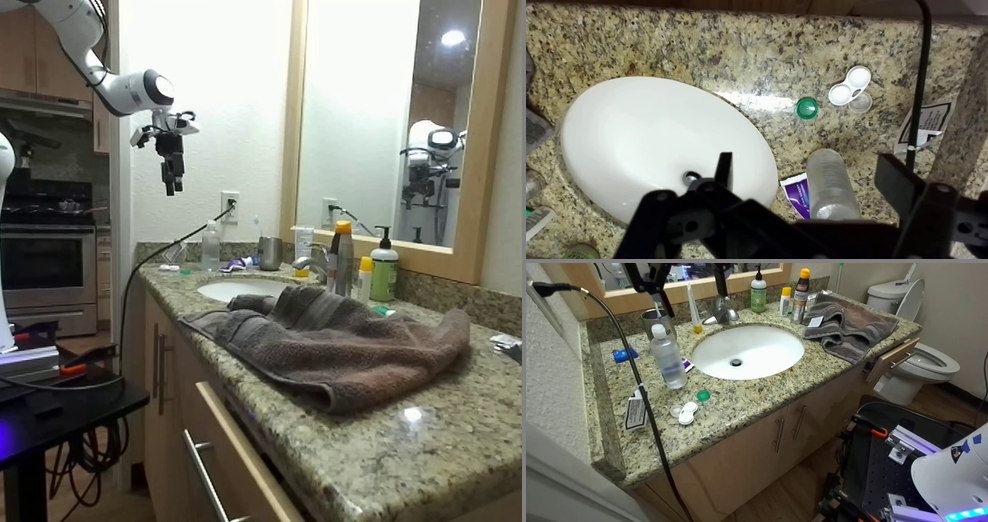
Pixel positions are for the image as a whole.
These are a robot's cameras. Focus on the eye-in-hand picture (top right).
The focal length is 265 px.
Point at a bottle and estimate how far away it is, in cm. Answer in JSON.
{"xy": [830, 183], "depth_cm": 32.1}
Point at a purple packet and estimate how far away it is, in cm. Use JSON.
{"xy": [797, 194], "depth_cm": 43.0}
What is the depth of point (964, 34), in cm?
32.6
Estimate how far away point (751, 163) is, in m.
0.443
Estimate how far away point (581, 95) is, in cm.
44.3
